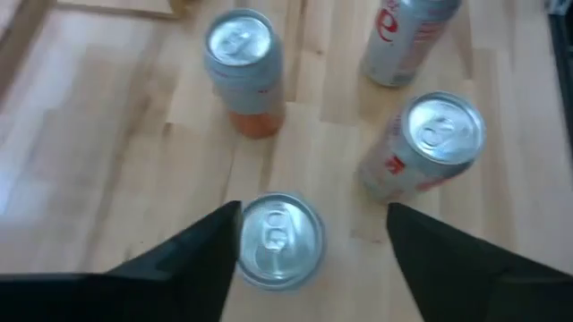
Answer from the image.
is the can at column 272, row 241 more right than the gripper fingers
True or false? false
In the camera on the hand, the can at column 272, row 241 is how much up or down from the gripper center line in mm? 47 millimetres down
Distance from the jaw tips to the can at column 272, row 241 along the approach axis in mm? ~51 millimetres
